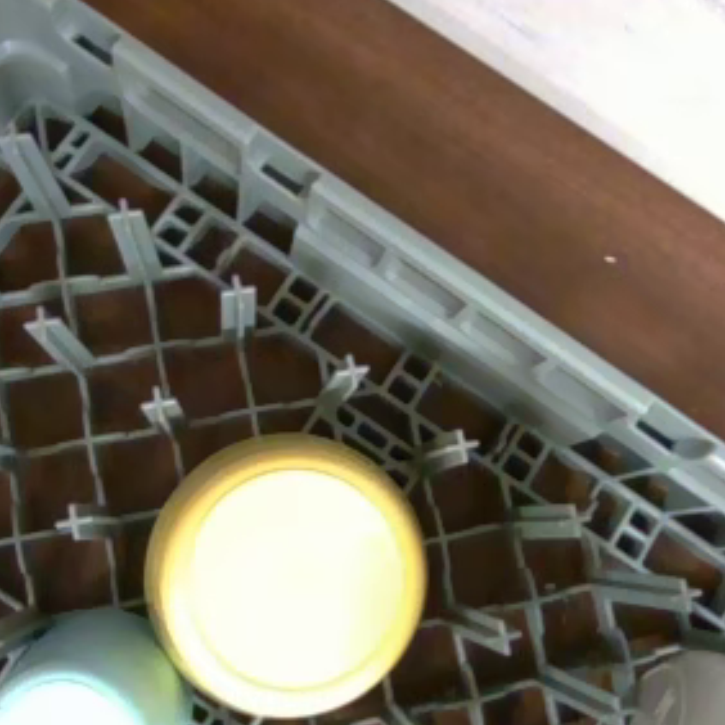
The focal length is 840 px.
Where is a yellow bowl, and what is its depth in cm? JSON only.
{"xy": [284, 559], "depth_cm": 31.2}
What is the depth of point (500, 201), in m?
0.446
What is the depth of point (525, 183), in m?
0.449
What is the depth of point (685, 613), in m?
0.407
